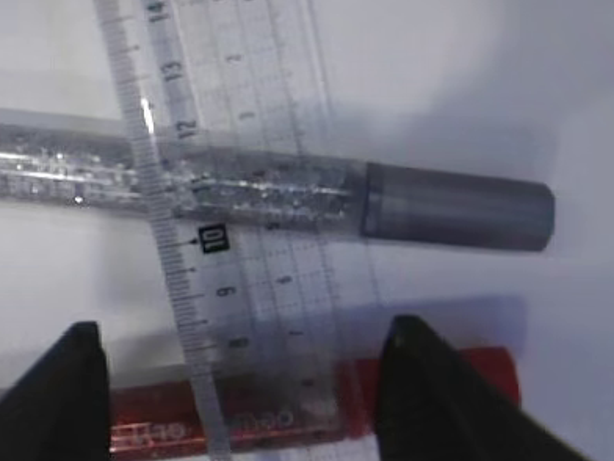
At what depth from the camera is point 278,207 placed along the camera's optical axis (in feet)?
0.44

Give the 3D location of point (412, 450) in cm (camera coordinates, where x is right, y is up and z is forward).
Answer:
(1.3, -2.8, 10.3)

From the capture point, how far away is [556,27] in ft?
0.46

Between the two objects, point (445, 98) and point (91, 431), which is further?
point (445, 98)

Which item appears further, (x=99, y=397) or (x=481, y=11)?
(x=481, y=11)

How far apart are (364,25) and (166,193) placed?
0.155 ft

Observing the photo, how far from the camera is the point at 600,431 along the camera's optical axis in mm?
160

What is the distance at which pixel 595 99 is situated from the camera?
14.4cm

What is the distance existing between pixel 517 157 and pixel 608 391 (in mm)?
50

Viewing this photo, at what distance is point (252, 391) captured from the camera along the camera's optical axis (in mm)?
145

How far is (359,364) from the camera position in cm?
15.2

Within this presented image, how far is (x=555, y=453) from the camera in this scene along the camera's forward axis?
0.08 meters

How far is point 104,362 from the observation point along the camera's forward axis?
11.2 centimetres

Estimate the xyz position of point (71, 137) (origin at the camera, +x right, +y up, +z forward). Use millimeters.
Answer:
(-43, 17, 137)

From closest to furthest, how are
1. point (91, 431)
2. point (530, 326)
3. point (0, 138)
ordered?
point (91, 431)
point (0, 138)
point (530, 326)

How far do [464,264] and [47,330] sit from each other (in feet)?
0.27

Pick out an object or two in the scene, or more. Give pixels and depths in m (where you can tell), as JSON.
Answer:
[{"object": "red glue stick", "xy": [166, 421], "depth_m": 0.146}, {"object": "clear ruler", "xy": [226, 231]}, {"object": "silver glue stick", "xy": [182, 179], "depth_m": 0.134}]

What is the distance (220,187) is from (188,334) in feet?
0.10
